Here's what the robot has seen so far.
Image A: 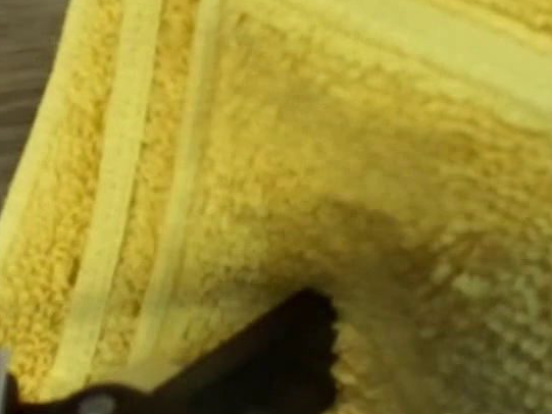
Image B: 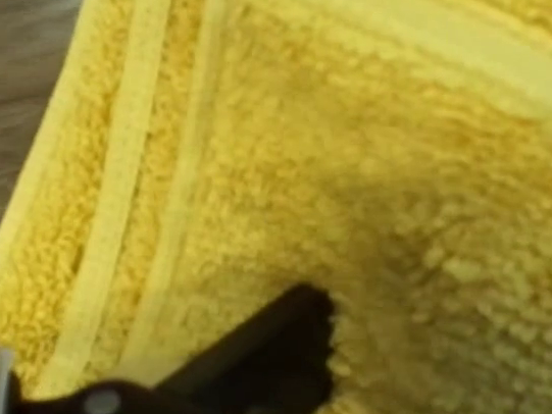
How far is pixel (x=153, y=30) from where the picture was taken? 0.150 meters
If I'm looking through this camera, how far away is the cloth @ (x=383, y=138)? 0.140 meters
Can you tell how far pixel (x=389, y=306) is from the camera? 0.143 meters
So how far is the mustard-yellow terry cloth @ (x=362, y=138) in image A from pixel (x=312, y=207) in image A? 0.016 meters
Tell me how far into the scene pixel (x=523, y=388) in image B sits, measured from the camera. 0.136 meters
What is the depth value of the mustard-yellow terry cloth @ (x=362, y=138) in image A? 0.131 meters
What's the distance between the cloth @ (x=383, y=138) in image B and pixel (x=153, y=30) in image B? 0.050 meters
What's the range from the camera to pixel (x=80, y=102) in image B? 0.157 meters
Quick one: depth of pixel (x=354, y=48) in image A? 0.128 meters
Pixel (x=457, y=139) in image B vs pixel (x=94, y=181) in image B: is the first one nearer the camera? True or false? True
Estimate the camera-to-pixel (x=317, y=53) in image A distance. 0.129 meters
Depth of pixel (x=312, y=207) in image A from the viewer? 0.137 meters
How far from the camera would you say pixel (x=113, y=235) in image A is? 0.145 meters
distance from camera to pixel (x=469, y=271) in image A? 0.132 meters
